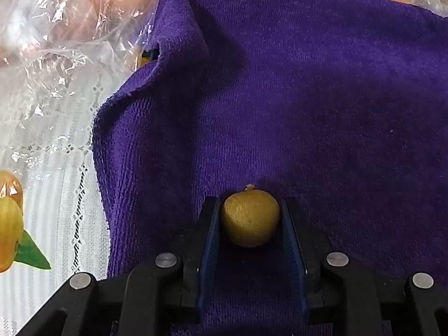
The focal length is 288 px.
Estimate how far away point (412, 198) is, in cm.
13.6
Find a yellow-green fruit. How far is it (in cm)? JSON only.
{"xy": [251, 217], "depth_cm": 11.0}
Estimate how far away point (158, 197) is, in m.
0.11
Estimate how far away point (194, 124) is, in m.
0.15
